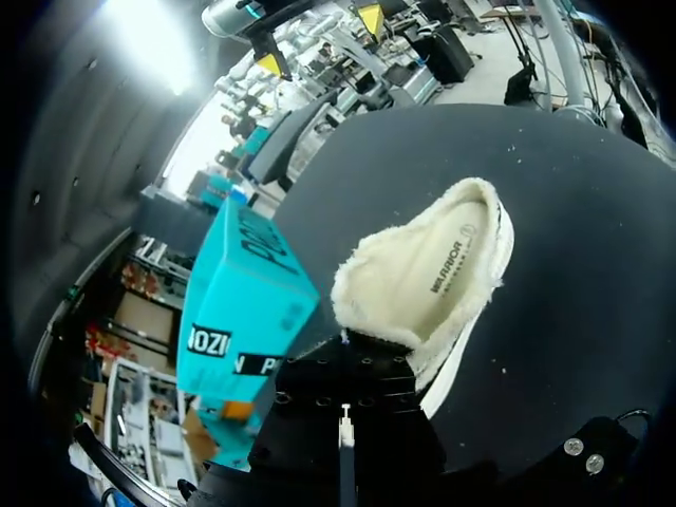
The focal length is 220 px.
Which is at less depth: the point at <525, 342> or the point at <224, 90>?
the point at <525, 342>

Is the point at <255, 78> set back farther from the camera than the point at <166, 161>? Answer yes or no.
no

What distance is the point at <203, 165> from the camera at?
about 12.5 ft

